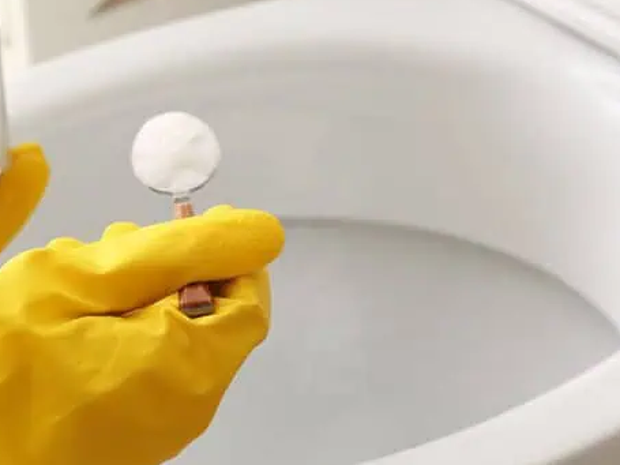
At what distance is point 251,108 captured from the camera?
3.05 feet

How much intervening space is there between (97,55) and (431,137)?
0.67ft

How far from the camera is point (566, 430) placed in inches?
26.4

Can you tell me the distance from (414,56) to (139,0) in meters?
0.25

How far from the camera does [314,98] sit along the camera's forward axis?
941mm

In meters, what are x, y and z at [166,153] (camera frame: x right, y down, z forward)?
(-0.06, -0.03, 0.65)

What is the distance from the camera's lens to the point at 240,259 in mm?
605

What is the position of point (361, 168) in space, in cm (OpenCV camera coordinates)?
(3, -4, 96)

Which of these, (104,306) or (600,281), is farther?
(600,281)

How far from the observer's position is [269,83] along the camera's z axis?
92 centimetres

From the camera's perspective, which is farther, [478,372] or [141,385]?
[478,372]

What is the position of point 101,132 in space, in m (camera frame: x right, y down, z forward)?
(-0.12, -0.06, 0.88)

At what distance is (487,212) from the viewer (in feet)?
3.11

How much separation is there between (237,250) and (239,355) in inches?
1.6

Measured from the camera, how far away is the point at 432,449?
0.66 meters

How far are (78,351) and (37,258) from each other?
0.04 meters

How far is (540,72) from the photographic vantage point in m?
0.91

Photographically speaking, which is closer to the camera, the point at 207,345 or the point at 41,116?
the point at 207,345

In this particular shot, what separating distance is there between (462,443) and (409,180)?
32 cm

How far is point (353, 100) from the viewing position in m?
0.95
